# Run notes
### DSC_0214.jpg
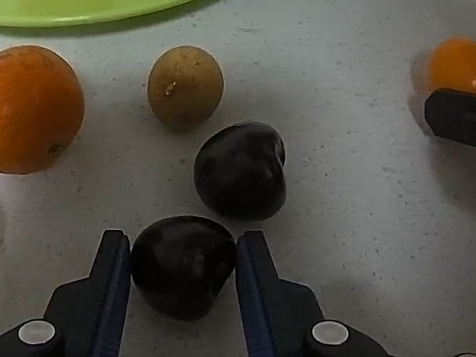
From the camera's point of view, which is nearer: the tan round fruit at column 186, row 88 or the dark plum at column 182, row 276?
The dark plum, by the look of it.
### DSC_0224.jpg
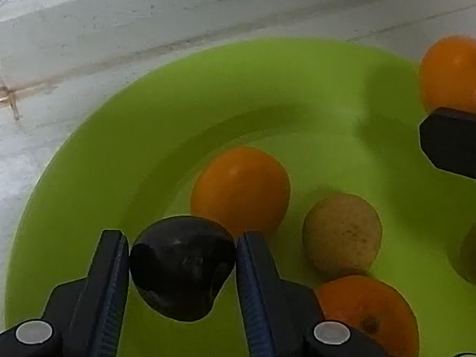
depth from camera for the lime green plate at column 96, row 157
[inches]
It's roughly 6.9 inches from the lens.
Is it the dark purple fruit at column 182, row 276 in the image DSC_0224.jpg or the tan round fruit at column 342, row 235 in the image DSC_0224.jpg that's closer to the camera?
The dark purple fruit.
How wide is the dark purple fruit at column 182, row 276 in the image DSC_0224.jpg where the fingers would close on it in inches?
Something like 1.0 inches.
